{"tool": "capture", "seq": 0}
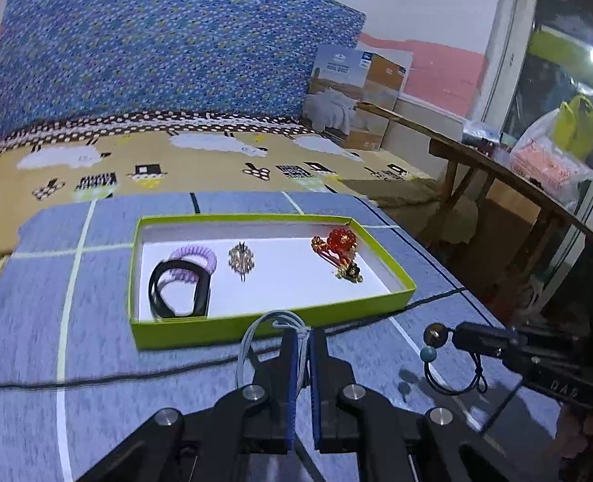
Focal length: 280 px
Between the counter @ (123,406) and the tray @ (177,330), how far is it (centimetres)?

7.1 cm

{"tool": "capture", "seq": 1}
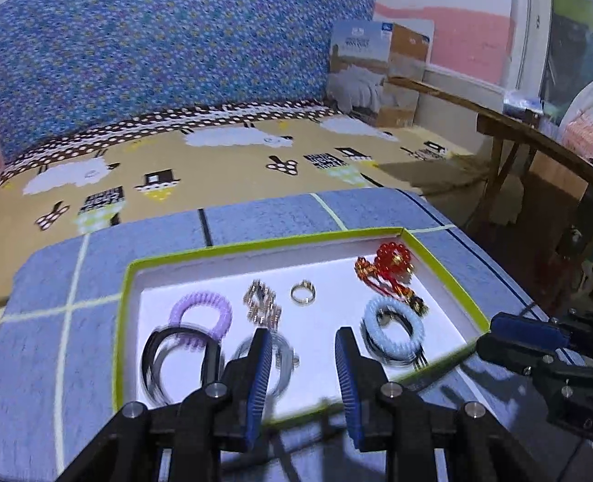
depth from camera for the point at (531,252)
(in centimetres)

90.0 cm

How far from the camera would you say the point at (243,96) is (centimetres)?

122.3 cm

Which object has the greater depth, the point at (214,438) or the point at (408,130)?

the point at (408,130)

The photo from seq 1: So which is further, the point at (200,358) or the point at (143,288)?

the point at (143,288)

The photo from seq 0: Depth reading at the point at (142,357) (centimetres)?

17.7 cm

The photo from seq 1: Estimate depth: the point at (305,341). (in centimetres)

20.5 cm

